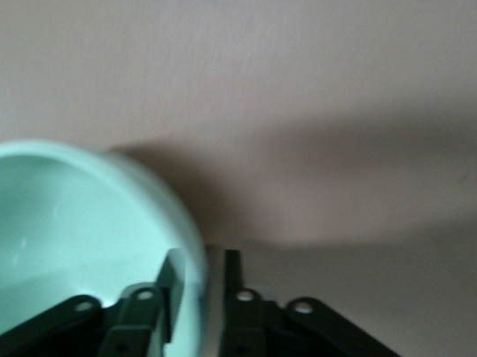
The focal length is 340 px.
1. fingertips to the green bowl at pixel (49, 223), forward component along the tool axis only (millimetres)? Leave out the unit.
40
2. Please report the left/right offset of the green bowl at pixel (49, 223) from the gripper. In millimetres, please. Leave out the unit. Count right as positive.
-94
